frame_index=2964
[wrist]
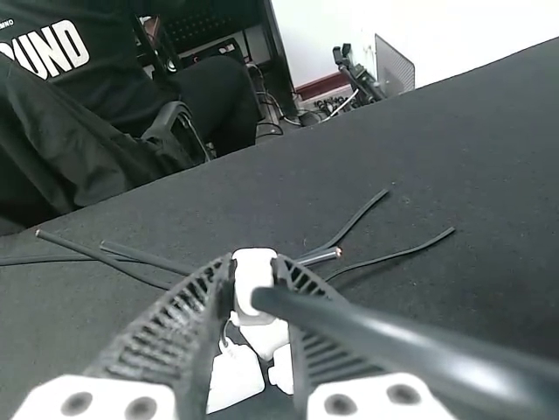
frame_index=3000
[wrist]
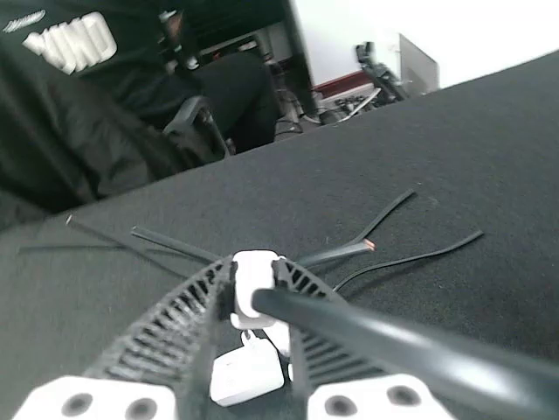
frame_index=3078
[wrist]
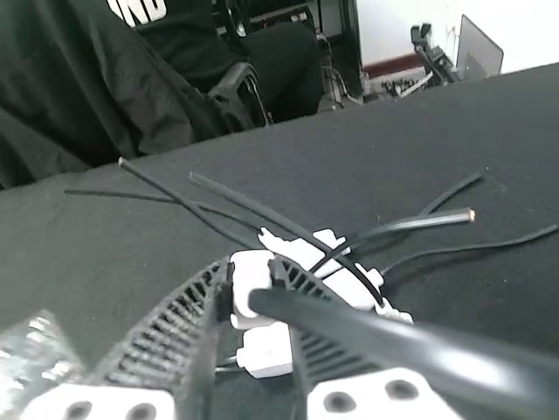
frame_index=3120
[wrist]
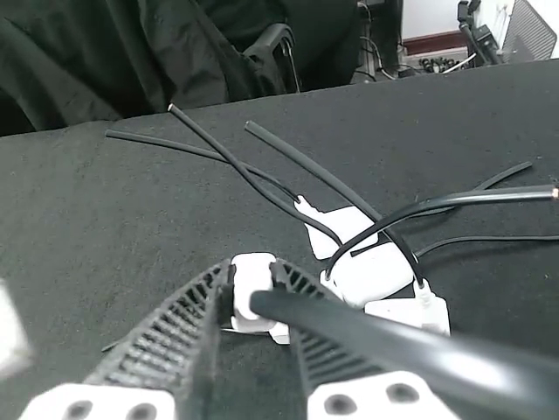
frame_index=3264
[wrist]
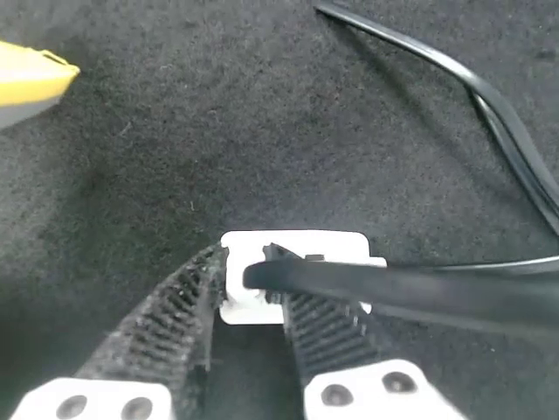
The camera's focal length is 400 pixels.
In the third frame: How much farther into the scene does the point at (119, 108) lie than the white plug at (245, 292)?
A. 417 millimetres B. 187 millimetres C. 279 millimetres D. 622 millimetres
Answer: A
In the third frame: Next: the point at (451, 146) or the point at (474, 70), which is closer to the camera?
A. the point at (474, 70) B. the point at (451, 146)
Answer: B
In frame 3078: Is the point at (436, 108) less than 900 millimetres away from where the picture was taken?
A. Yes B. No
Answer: A
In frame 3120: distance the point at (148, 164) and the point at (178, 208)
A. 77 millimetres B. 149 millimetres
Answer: A
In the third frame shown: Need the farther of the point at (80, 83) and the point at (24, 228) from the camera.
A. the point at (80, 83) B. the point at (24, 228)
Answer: A
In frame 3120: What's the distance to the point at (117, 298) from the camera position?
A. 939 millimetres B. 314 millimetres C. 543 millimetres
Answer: B
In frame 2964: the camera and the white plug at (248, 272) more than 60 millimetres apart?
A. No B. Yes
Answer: B
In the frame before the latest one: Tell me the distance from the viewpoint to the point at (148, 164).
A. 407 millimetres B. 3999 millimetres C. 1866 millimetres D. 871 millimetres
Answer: A
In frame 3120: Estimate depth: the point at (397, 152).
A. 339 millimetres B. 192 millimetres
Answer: A
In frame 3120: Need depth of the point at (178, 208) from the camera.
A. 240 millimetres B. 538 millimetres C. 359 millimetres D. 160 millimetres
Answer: C
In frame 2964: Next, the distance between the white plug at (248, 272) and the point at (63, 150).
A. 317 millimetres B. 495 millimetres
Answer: B
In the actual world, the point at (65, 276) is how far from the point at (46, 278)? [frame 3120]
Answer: 18 millimetres
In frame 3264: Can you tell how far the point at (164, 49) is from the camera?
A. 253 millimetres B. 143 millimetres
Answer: B
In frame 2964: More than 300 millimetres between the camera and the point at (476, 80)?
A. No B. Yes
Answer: B
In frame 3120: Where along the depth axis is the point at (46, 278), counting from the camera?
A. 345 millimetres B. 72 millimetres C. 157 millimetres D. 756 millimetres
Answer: A
